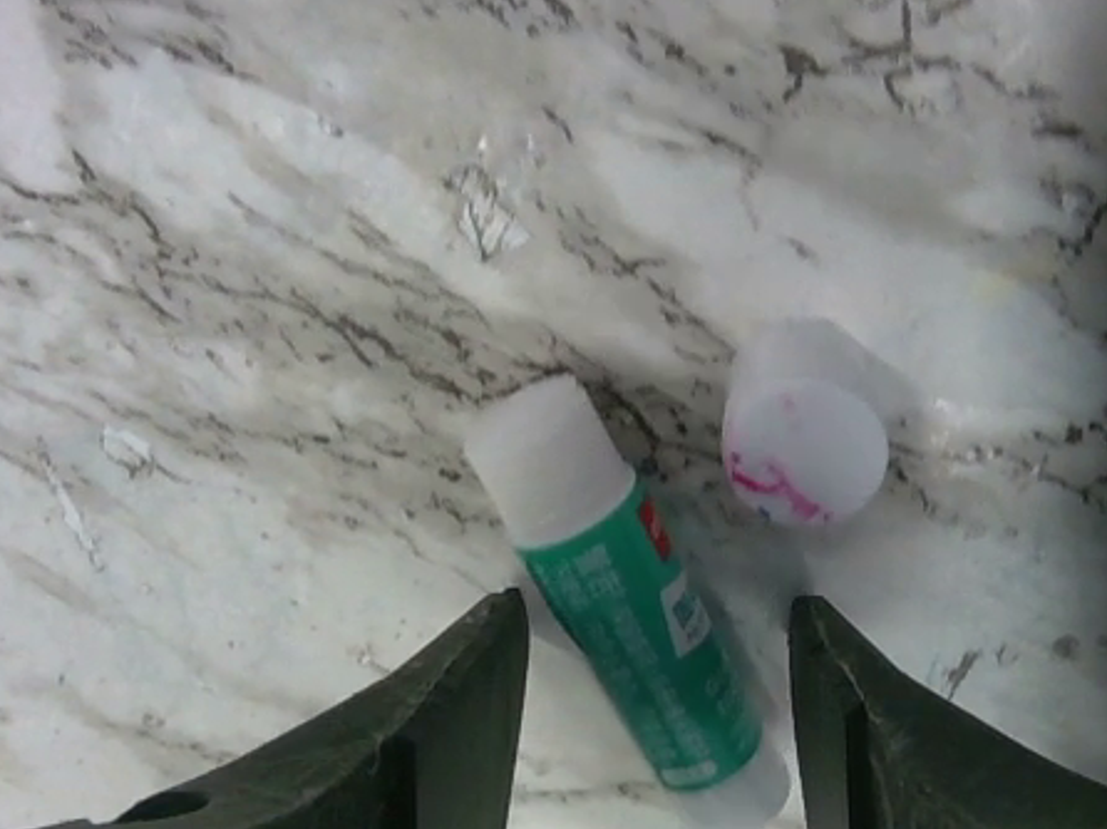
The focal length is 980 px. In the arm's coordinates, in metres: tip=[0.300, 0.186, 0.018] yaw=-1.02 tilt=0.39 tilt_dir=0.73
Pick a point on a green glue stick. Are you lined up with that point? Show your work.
Green glue stick: pixel (589, 532)
Where the gripper would land: (654, 615)
Offset right in the picture ≈ -0.006 m
Offset up in the picture ≈ 0.023 m
Picture right, in the arm's axes = (cos(yaw), sin(yaw)) = (cos(-1.02), sin(-1.02)) = (0.523, -0.852)
Picture up, in the arm's axes = (-sin(yaw), cos(yaw)) = (0.852, 0.523)
Move = offset right * picture right + offset up * picture up = -0.006 * (0.523, -0.852) + 0.023 * (0.852, 0.523) = (0.016, 0.017) m
New position = tip + move = (0.300, 0.186) + (0.016, 0.017) = (0.316, 0.203) m
Distance to move = sqrt(0.016^2 + 0.017^2) = 0.023 m
Lined up (within 0.02 m)? 0.023 >= 0.02, so no
